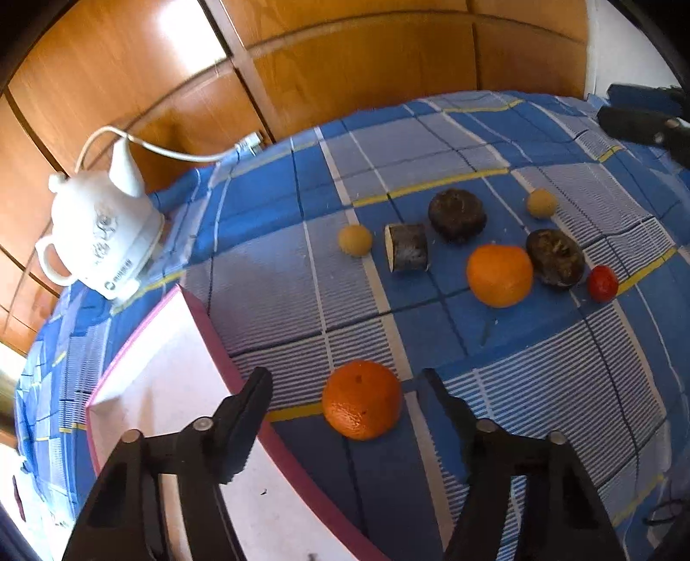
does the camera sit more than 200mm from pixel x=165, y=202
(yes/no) Yes.
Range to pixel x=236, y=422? Approx. 74mm.
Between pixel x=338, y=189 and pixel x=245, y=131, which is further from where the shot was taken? Pixel x=245, y=131.
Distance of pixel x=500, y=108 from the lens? Approx. 266mm.
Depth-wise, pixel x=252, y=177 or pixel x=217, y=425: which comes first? Pixel x=217, y=425.
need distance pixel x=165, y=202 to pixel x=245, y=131 Approx. 181mm.
